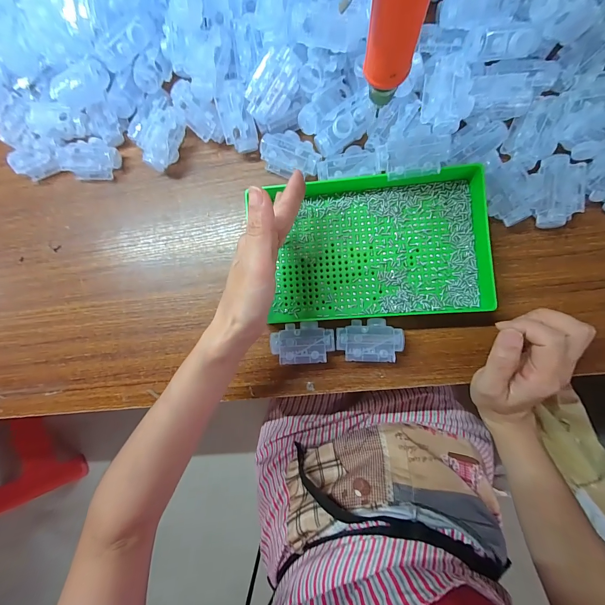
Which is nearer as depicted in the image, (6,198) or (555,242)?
(555,242)

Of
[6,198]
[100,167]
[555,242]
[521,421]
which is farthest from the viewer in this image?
[6,198]

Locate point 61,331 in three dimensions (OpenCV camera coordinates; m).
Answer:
(-0.308, 0.037, 0.392)

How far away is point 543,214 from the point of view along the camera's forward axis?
31.6cm

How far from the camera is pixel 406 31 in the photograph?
0.191 metres

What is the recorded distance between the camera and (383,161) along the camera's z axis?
1.021 feet

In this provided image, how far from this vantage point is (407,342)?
344 millimetres

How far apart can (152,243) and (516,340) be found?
402mm

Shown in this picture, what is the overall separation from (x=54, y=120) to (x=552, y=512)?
675mm

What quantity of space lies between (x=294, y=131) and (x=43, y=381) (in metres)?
0.441

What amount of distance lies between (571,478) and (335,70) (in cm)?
58.2

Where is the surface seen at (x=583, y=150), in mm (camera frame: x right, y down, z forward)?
(281, -152, 307)

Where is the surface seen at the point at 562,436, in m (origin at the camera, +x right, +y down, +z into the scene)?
(0.371, 0.191, 0.438)

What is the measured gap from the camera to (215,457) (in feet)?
3.437

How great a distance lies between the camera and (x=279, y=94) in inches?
12.60

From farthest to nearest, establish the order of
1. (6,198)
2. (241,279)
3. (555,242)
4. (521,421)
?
(6,198), (555,242), (521,421), (241,279)

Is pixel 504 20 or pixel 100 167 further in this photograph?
pixel 100 167

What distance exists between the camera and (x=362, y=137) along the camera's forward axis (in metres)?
0.354

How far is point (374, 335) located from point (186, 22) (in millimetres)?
387

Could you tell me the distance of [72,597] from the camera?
0.238 meters

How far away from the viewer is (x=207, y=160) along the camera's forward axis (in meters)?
0.383

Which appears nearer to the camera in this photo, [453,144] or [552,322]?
[552,322]

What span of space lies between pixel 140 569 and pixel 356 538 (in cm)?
21.9
